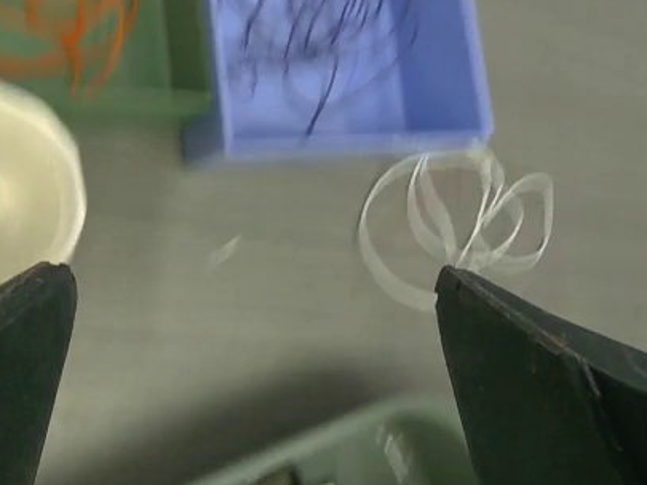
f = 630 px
- depth reading for the surface at (190,240): 360 millimeters
- closest between the surface at (58,249) and the surface at (218,104): The surface at (58,249)
- measured depth of the surface at (5,39): 314 millimeters
- camera depth of the surface at (16,205): 225 millimeters
